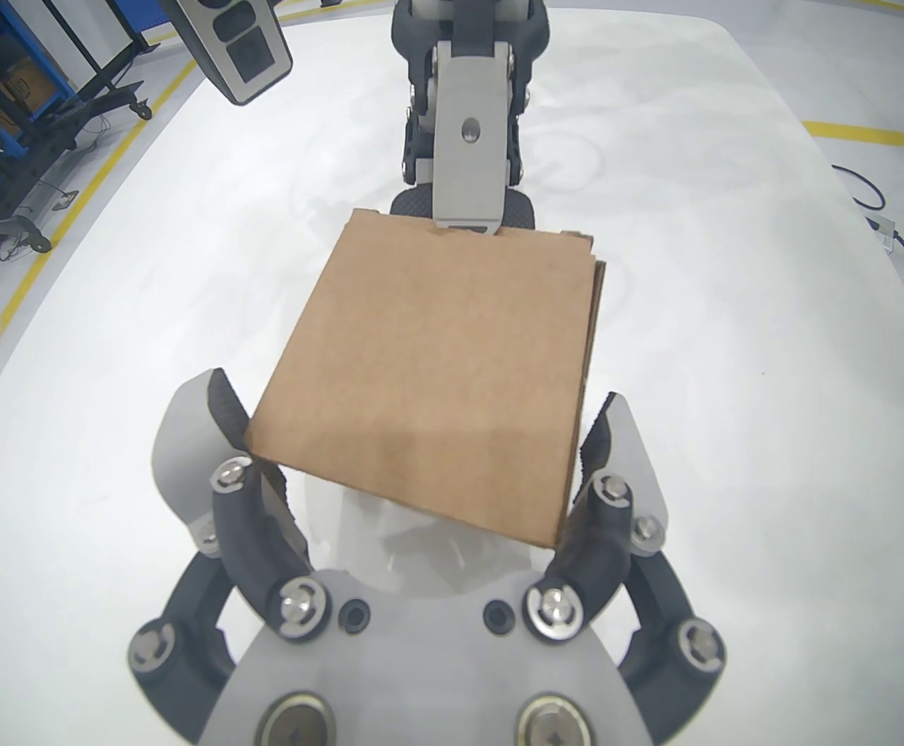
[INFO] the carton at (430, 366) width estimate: 86 mm.
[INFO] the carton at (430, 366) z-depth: 98 mm.
